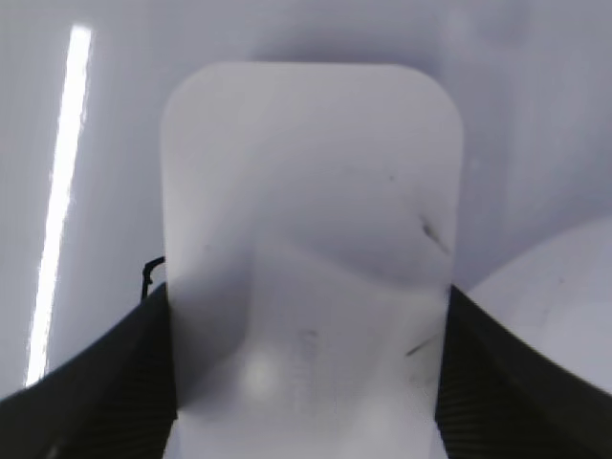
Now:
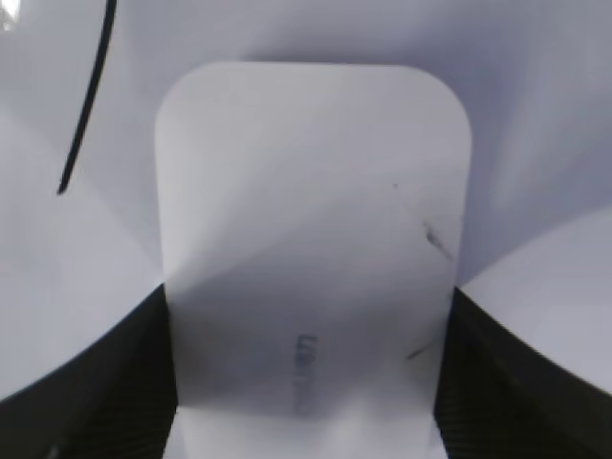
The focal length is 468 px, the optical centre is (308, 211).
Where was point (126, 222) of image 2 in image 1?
out of view
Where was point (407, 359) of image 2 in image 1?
moved
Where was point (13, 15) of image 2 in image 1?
out of view
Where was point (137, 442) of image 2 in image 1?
on the gripper
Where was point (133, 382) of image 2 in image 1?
on the gripper
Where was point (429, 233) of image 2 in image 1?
moved
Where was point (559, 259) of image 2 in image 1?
out of view
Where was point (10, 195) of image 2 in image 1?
out of view
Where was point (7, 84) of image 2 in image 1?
out of view
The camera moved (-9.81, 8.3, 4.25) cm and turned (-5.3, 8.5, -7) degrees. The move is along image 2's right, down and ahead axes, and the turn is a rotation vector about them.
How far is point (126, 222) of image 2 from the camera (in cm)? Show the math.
Match in image 1: out of view, so can't triangulate
Depth by eye ≈ 12.9 cm
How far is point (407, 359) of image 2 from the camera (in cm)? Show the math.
Match in image 1: it moved, so can't triangulate
Depth by eye ≈ 10.4 cm
